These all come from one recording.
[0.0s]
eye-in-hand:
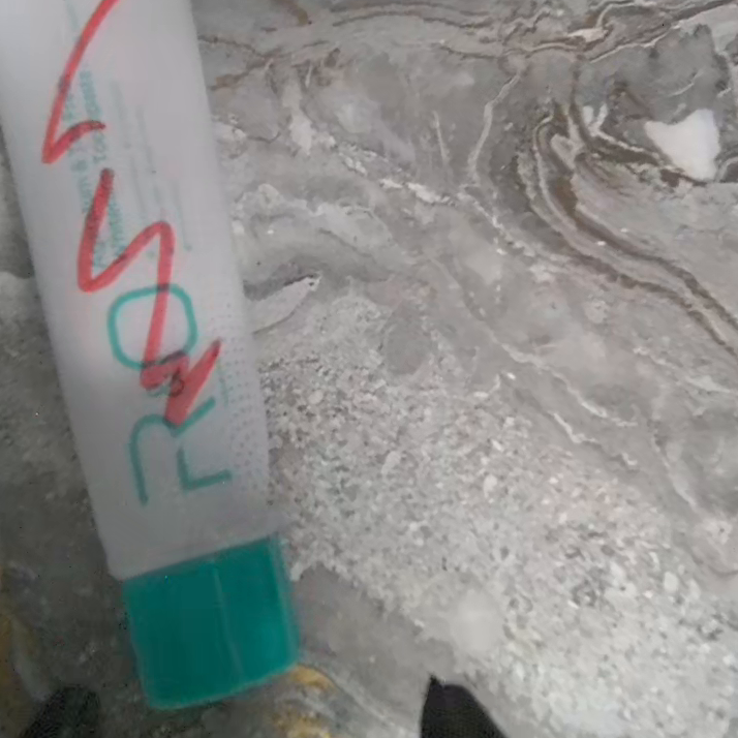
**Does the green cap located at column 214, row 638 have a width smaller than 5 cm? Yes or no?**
Yes

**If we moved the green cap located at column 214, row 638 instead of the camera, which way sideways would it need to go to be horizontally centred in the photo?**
Right

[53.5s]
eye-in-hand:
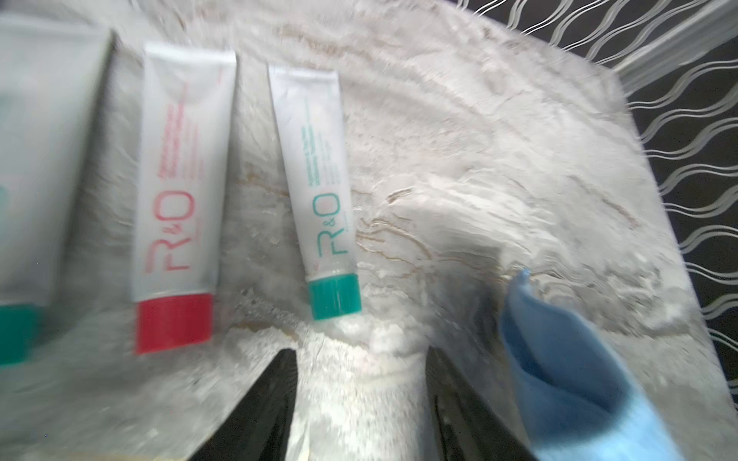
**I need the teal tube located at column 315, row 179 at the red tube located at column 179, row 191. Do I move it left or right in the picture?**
Left

